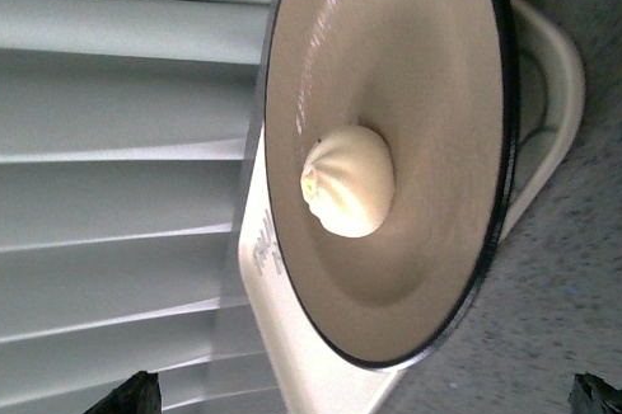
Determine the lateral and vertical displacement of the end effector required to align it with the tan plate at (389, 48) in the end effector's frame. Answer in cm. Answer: 2.8 right, then 4.2 up
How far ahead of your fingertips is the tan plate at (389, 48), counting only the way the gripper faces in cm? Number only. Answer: 18.7
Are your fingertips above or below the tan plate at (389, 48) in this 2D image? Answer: below
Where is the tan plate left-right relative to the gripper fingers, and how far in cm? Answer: 2.8 right
